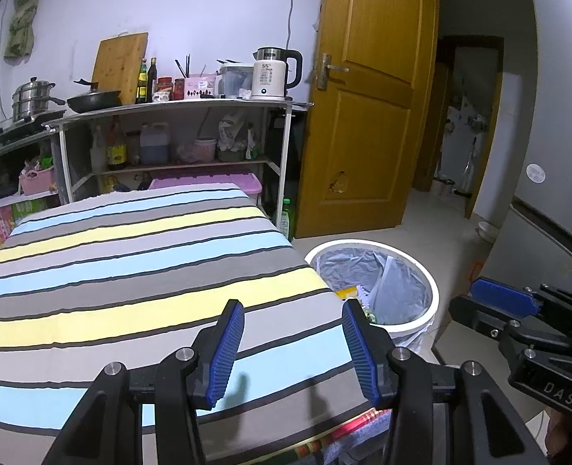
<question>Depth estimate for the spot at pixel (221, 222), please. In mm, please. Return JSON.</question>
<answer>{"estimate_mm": 431}</answer>
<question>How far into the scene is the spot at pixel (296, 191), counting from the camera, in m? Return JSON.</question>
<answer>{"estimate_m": 1.35}</answer>
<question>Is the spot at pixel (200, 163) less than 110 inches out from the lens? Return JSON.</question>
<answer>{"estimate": true}</answer>
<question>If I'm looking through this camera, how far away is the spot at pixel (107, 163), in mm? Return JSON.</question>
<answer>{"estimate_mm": 1058}</answer>
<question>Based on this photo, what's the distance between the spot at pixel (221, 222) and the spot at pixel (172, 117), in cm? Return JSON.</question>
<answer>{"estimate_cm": 111}</answer>
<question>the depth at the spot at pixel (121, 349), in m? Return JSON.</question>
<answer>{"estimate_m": 0.19}</answer>
